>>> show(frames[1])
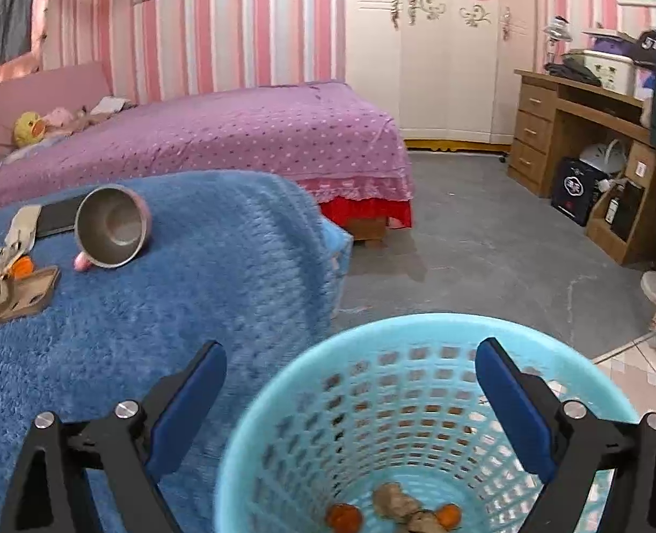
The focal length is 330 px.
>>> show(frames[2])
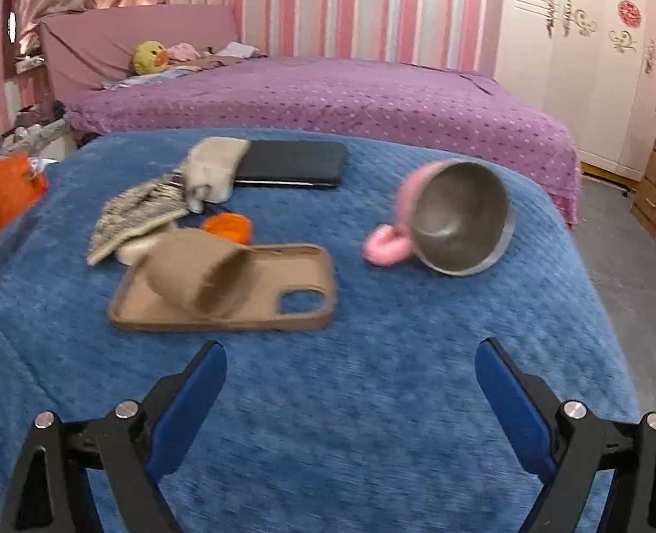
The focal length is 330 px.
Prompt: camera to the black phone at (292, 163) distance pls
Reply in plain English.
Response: It's roughly 33.2cm from the lens.

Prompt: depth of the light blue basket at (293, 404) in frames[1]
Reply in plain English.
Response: 18.8cm, roughly.

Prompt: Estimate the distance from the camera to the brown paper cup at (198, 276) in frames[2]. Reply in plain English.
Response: 17.2cm, roughly.

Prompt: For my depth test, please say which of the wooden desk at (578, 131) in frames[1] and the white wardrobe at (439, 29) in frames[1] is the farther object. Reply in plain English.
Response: The white wardrobe is farther.

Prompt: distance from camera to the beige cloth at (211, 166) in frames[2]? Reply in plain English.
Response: Its depth is about 30.7cm.

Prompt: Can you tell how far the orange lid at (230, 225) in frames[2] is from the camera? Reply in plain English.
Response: The orange lid at (230, 225) in frames[2] sits about 25.8cm away.

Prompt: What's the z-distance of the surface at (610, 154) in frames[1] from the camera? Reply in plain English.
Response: The surface at (610, 154) in frames[1] sits about 115.4cm away.

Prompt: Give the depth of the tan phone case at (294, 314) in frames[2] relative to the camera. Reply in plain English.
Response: 18.7cm or so.

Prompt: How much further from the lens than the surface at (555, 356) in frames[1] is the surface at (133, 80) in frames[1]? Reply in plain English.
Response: By about 213.3cm.

